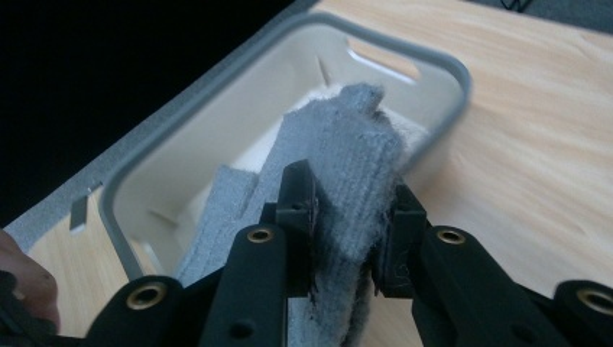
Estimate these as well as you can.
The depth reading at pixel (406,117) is 12 in.
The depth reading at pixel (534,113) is 11 in.
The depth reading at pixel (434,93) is 10 in.
